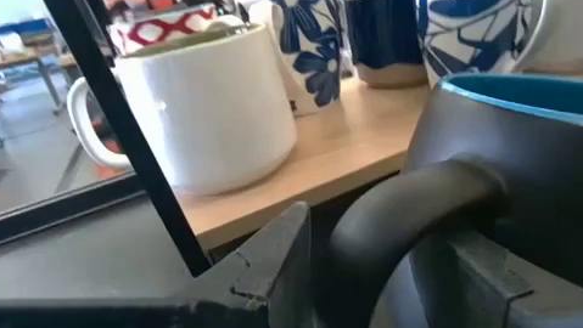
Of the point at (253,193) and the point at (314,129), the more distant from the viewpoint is the point at (314,129).
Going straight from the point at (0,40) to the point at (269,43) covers 4834 millimetres.
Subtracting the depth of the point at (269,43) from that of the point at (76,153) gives 3067 millimetres.
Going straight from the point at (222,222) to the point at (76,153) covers 3528 millimetres.
